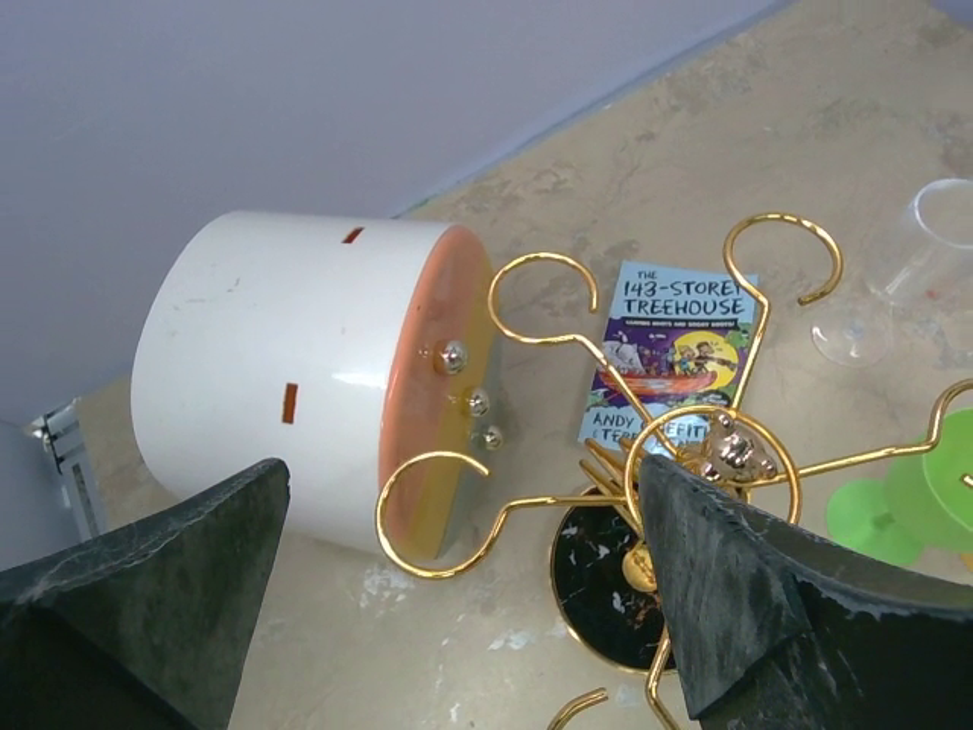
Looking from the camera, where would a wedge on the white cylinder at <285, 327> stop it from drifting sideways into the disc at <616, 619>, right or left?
right
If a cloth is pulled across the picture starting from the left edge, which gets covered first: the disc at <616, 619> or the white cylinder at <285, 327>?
the white cylinder
